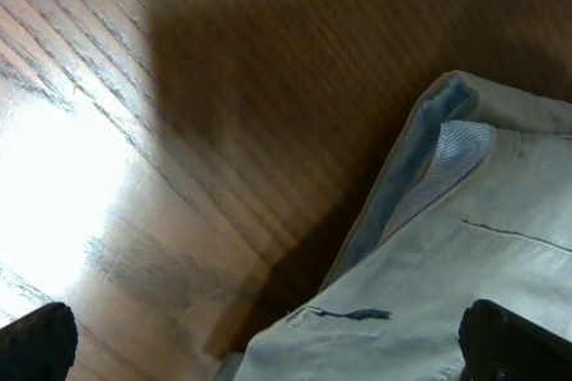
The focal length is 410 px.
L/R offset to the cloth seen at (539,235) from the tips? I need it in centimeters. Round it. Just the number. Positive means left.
-13
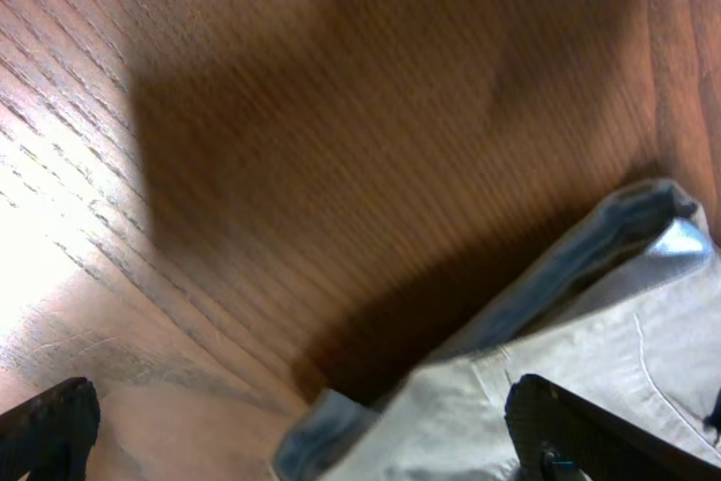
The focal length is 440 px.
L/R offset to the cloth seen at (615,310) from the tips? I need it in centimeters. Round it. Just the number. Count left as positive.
-14
